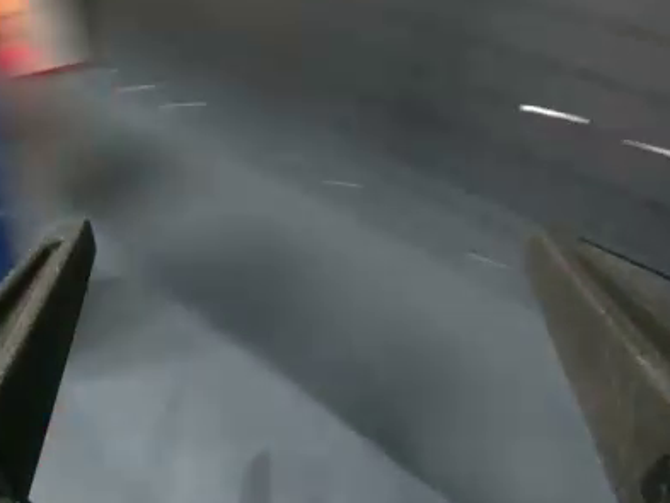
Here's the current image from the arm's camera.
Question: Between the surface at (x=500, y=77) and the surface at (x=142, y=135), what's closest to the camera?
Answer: surface at (x=500, y=77)

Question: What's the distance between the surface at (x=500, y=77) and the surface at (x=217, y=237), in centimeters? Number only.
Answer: 21

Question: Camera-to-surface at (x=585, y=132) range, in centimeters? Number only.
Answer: 33

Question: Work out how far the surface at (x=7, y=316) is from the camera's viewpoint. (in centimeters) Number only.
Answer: 9

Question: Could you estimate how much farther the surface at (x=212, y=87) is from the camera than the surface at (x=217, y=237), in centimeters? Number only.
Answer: 8

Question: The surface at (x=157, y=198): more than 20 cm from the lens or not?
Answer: yes

